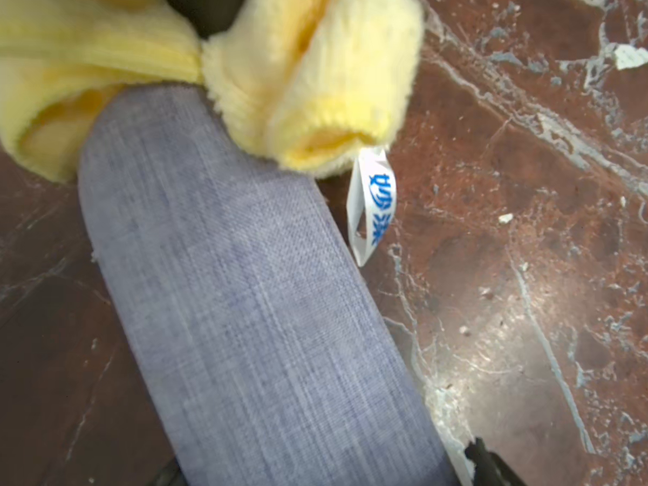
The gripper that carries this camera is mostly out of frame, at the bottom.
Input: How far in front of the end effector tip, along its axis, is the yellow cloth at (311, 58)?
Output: Around 11 millimetres.
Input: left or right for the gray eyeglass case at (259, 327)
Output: Left.
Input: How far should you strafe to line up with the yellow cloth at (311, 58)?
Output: Left 4 millimetres.
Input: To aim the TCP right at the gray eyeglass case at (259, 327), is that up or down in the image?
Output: Up.
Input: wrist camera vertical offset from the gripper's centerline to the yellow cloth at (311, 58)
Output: Up 90 millimetres.
